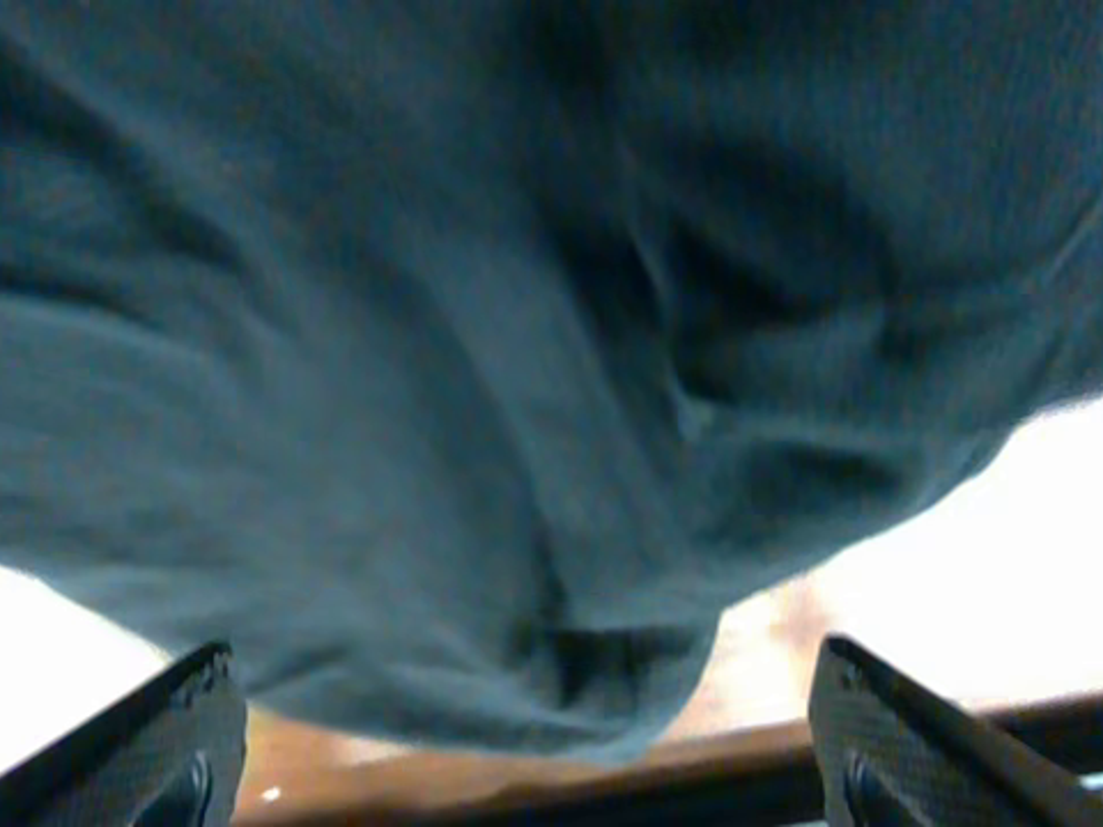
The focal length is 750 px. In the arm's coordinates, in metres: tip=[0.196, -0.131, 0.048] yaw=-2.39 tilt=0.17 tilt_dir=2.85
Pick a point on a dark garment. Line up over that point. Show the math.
Dark garment: pixel (405, 331)
Spot straight below the gripper: (503, 426)
Error right in the picture ~ -0.016 m
Error up in the picture ~ 0.021 m
Picture right, in the arm's axes = (cos(yaw), sin(yaw)) = (cos(-2.39), sin(-2.39)) = (-0.731, -0.683)
Picture up, in the arm's axes = (-sin(yaw), cos(yaw)) = (0.683, -0.731)
Move = error right * picture right + error up * picture up = -0.016 * (-0.731, -0.683) + 0.021 * (0.683, -0.731) = (0.026, -0.004) m
Target = tip + move = (0.196, -0.131) + (0.026, -0.004) = (0.222, -0.135) m
Distance to move = sqrt(0.026**2 + (-0.004)**2) = 0.026 m
Already lined up (within 0.02 m)? 0.026 >= 0.02, so no
